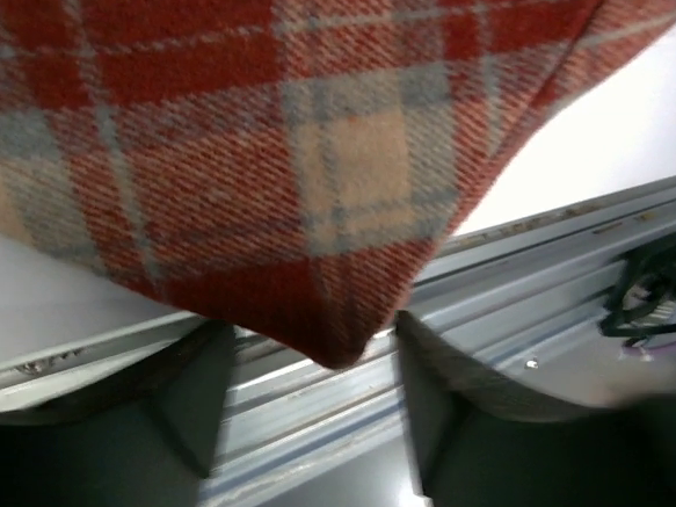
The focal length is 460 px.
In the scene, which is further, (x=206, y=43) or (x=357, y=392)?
(x=357, y=392)

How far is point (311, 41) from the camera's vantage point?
4.13 inches

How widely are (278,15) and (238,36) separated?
10mm

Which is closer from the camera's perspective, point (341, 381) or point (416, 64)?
point (416, 64)

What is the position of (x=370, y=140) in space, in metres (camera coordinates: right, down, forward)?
(0.008, -0.028, 0.115)

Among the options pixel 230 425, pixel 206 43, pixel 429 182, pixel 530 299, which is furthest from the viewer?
pixel 530 299

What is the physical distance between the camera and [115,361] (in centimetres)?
13.6

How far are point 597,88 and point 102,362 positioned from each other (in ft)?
0.712

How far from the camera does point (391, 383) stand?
0.751ft

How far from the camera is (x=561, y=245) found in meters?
0.250

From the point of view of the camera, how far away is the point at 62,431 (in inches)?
2.06

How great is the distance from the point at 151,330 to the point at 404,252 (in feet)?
0.261

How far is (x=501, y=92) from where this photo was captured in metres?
0.115

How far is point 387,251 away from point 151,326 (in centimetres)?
7.5

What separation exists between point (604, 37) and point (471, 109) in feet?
0.119

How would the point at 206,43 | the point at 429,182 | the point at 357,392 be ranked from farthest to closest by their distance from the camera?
the point at 357,392
the point at 429,182
the point at 206,43

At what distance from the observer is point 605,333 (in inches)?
13.54

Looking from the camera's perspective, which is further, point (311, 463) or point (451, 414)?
point (311, 463)

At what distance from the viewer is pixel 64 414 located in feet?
0.216

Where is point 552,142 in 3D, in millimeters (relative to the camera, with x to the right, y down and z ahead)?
(93, -48, 197)

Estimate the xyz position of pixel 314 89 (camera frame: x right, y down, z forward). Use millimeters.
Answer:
(-5, -39, 109)

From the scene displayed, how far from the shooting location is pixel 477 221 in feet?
0.646

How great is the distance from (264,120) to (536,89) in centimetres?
6.8
